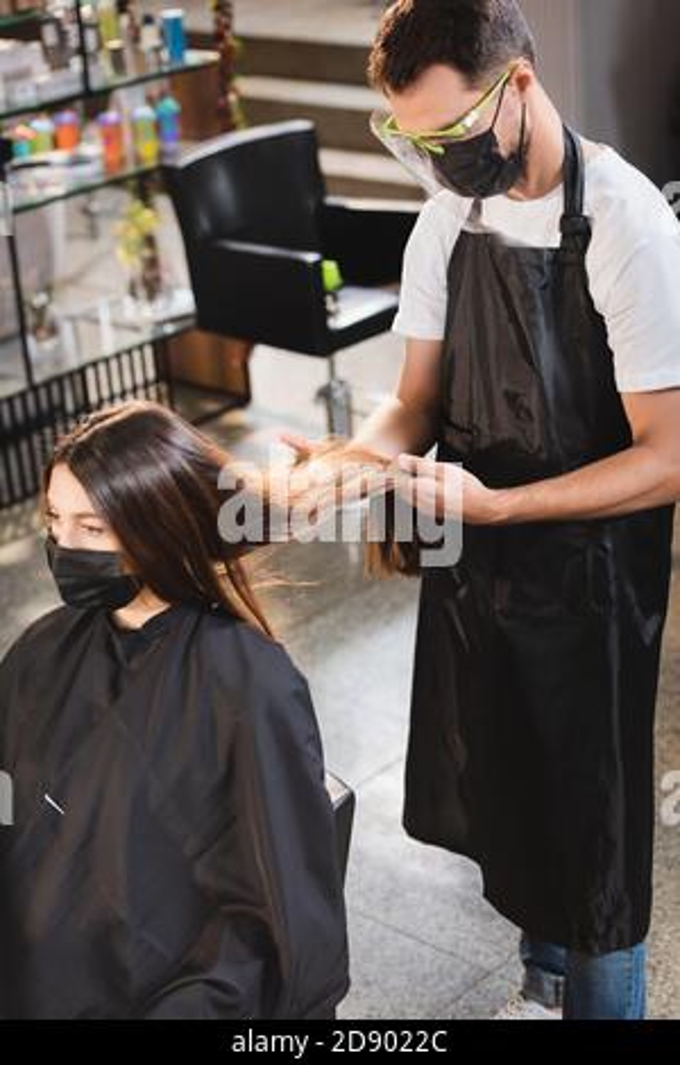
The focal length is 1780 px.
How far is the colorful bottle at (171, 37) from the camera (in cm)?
520.3
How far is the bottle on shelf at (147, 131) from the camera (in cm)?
521.5
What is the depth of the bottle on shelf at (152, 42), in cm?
516.4
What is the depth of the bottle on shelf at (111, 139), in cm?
518.0
